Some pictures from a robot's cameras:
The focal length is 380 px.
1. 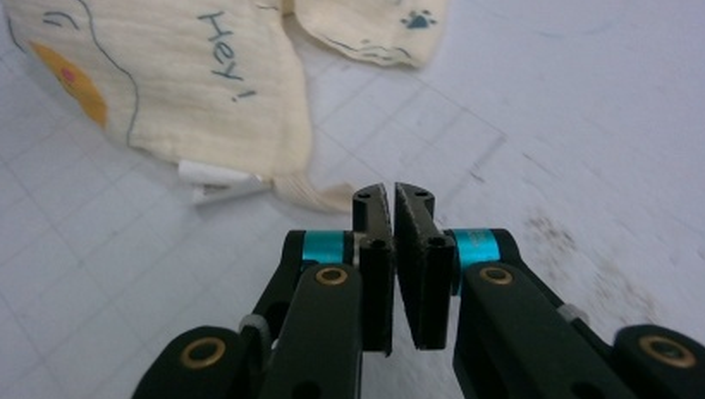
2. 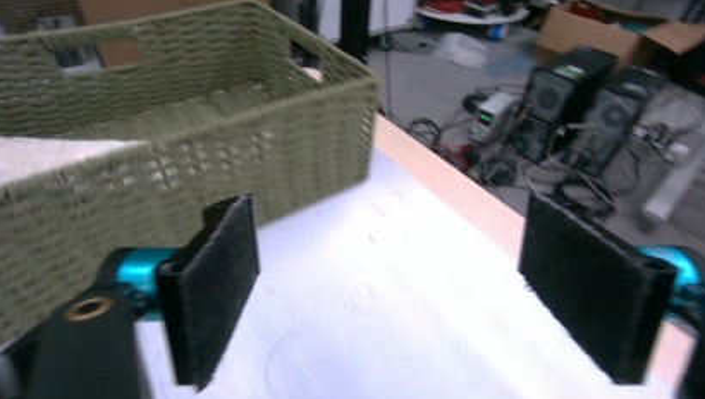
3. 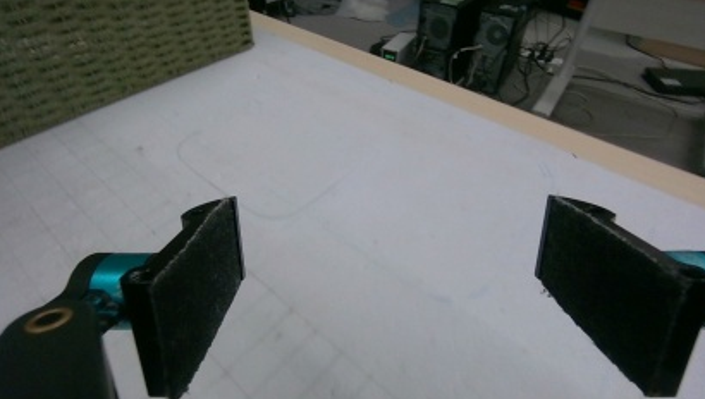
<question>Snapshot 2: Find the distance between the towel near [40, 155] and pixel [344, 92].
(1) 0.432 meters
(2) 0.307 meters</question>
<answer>2</answer>
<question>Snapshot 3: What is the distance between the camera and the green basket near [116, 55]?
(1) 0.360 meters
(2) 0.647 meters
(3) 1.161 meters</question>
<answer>1</answer>
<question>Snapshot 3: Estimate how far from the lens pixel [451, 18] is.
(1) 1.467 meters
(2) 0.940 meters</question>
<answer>1</answer>
